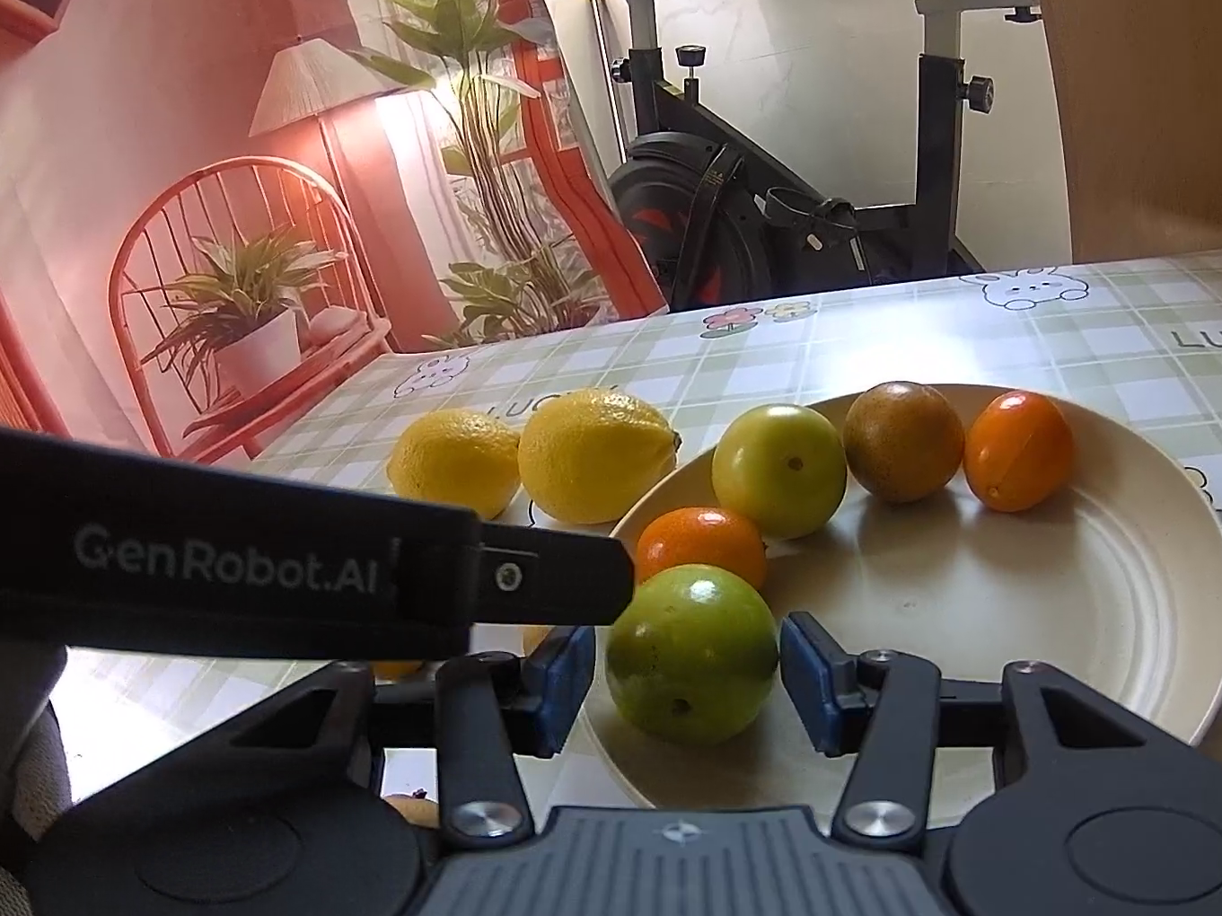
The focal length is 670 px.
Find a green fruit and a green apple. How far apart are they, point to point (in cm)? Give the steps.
Green fruit: pixel (693, 645), depth ≈ 15.0 cm
Green apple: pixel (778, 466), depth ≈ 20.6 cm
Difference across the image ≈ 4.9 cm
Depth difference = 20.6 - 15.0 = 5.6 cm
Total distance = sqrt(difference across the image^2 + depth difference^2) = sqrt(4.9^2 + 5.6^2) = 7.4 cm
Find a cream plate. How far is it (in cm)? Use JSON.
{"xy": [1117, 584], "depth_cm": 16.3}
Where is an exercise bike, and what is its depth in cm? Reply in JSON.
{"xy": [723, 223], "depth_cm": 113.0}
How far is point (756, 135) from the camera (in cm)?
130.6
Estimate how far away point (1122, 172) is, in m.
0.43
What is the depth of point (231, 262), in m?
0.73
